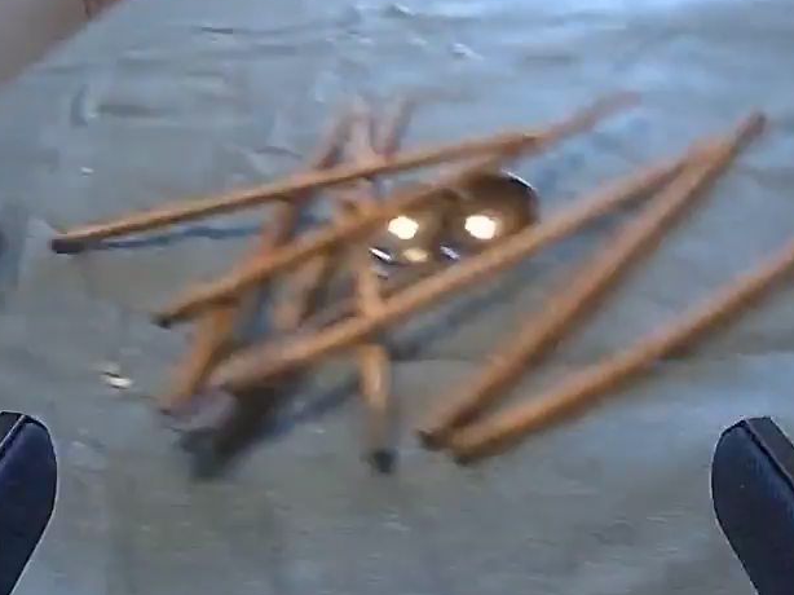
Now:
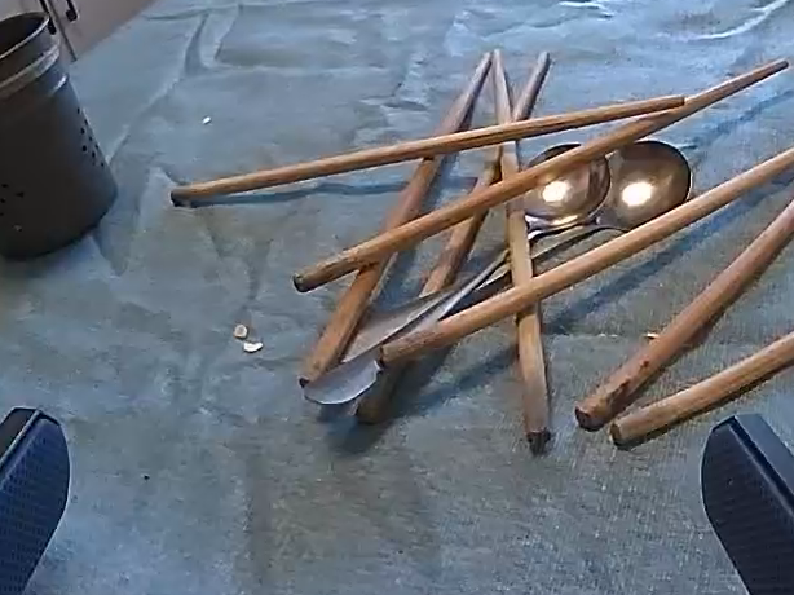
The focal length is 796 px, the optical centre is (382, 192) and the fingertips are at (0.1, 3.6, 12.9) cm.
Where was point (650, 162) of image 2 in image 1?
[497, 196]
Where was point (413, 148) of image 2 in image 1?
[275, 191]
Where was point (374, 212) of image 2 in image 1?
[236, 253]
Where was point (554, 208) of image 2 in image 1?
[403, 243]
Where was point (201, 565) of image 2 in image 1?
[71, 584]
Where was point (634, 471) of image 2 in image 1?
[472, 486]
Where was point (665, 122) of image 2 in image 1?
[516, 157]
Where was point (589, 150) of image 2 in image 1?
[438, 187]
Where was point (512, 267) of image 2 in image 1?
[360, 299]
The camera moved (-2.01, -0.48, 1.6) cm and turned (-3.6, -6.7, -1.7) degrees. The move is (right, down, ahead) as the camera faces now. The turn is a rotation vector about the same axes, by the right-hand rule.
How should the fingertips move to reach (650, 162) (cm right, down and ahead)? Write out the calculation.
Same point in image 1: (497, 196)
Lens distortion: too large to triangulate
Depth by eye ~ 29.2 cm
Right of the camera ~ 10.2 cm
Down from the camera ~ -1.1 cm
Offset = (right, down, depth) - fingertips = (10.2, -1.1, 29.2) - (0.1, 3.6, 12.9) = (10.1, -4.7, 16.3) cm
Between the fingers? no
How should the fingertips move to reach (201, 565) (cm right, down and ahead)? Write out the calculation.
Same point in image 1: (71, 584)
Lens distortion: too large to triangulate
Depth by eye ~ 20.7 cm
Right of the camera ~ -5.2 cm
Down from the camera ~ 10.7 cm
Offset = (right, down, depth) - fingertips = (-5.2, 10.7, 20.7) - (0.1, 3.6, 12.9) = (-5.3, 7.1, 7.8) cm
Between the fingers? no
